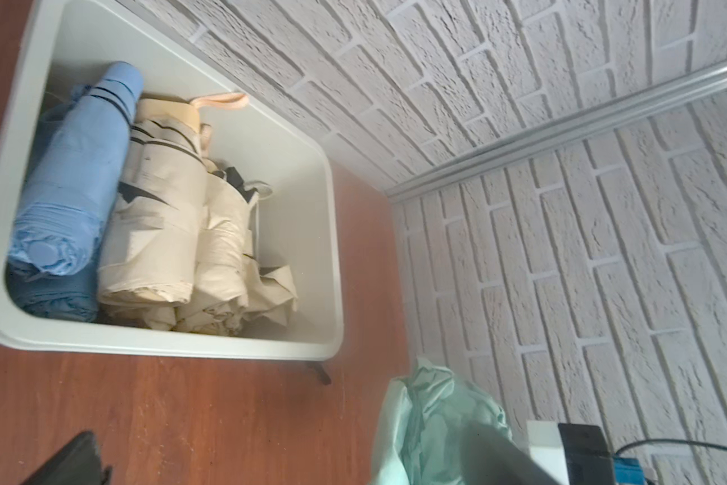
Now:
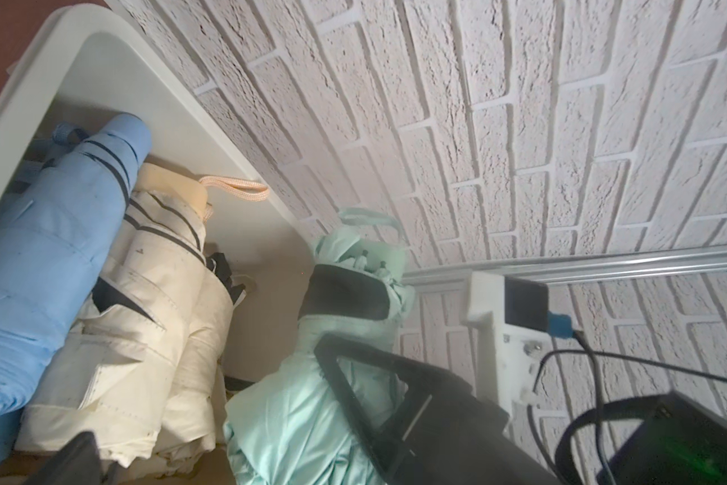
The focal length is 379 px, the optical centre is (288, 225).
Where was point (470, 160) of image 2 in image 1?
[469, 25]
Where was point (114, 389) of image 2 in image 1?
[148, 248]
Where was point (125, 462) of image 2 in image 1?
[168, 298]
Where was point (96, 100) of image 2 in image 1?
[93, 58]
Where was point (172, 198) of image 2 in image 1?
[168, 120]
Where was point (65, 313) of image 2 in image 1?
[99, 197]
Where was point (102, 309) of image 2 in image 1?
[129, 201]
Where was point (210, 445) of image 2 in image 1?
[244, 303]
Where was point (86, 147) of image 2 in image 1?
[91, 91]
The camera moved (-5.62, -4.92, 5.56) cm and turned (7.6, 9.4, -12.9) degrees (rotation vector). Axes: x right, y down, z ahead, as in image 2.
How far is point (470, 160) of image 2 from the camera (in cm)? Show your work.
In image 1: (469, 25)
Lens distortion: small, but non-square pixels can throw off triangulation
Depth by eye ~ 56.0 cm
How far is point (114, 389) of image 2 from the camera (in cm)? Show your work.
In image 1: (148, 248)
Lens distortion: small, but non-square pixels can throw off triangulation
Depth by eye ~ 17.0 cm
